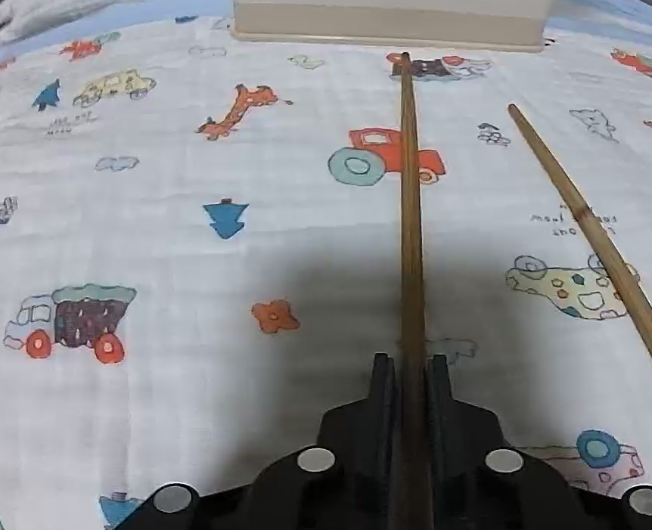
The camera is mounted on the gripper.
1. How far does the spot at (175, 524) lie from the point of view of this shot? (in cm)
Roughly 6.7cm.
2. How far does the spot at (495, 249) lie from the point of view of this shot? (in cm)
Roughly 15.3cm.
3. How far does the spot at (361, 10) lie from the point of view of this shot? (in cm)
Roughly 22.7cm.
